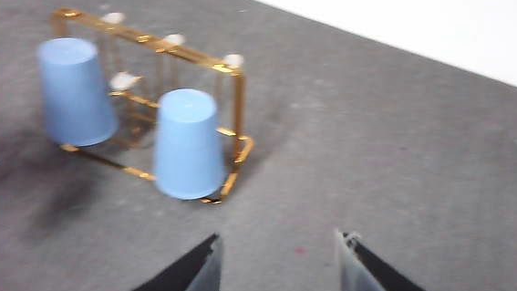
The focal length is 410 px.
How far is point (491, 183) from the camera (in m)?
0.63
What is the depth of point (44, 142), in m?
0.54
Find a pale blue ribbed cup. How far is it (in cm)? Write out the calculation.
Pixel: (80, 116)
Opposite edges: (72, 37), (83, 145)
Size in pixels = √((83 - 72)² + (145 - 37)²) = 109 px
True size ≈ 12.2 cm
Distance from the camera = focal length · true size / size in pixels = 410 · 12.2 / 109 = 45.9 cm
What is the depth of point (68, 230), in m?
0.47
